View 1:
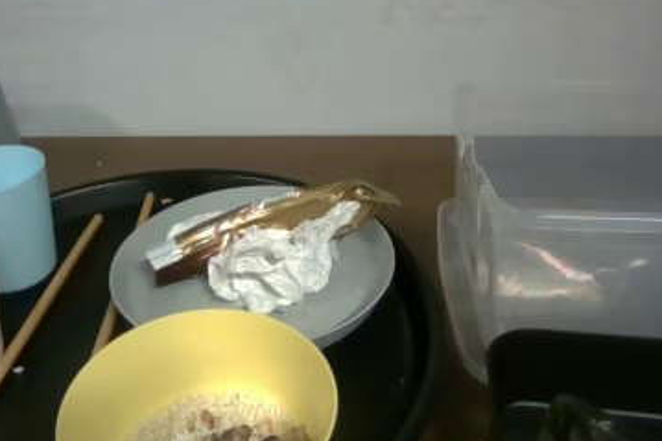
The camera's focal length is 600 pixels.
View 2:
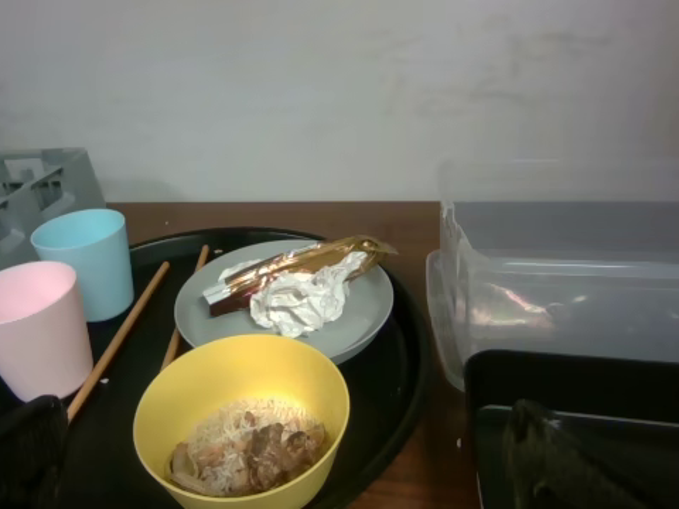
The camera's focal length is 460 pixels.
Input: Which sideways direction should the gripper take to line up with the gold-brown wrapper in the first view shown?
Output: left
